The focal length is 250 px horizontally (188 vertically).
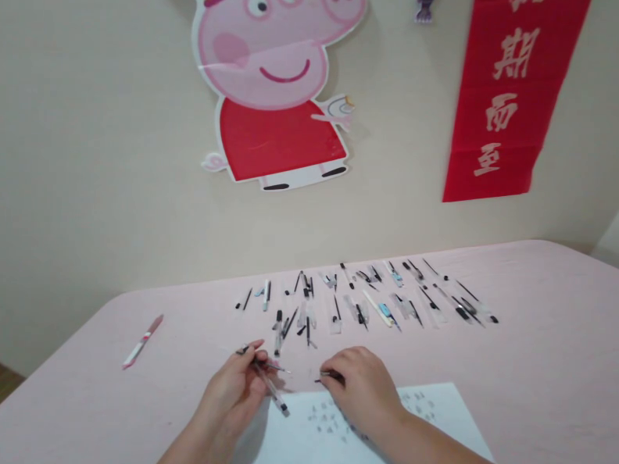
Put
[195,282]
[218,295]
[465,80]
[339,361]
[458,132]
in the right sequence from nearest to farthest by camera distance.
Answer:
[339,361] < [465,80] < [458,132] < [218,295] < [195,282]

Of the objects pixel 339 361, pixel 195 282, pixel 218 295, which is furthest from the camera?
pixel 195 282

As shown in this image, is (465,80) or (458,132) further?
(458,132)

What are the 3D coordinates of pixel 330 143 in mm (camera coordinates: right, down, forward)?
(41, -229, 463)

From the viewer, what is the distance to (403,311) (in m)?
0.502

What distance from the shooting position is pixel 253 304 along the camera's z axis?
58.3 cm

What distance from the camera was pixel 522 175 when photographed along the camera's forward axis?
0.554 metres

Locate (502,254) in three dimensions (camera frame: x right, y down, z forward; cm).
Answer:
(51.3, 7.9, 64.1)

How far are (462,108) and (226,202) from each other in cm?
54.3

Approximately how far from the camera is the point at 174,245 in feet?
1.982

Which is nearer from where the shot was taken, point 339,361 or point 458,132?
point 339,361

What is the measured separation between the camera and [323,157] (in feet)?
1.587

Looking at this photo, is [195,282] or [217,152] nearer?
[217,152]

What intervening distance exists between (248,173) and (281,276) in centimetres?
36.0

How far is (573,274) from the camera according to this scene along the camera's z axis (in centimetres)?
54.1

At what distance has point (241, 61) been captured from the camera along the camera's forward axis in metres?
0.367

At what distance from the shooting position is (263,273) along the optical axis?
690 mm

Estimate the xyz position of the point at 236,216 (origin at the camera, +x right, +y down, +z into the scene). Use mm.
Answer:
(-167, -48, 570)

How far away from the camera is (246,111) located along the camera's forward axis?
0.418 meters

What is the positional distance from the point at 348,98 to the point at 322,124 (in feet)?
0.247

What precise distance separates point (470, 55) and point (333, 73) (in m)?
0.242

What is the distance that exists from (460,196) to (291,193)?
0.410 m

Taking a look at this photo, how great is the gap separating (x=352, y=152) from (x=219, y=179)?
28.7cm
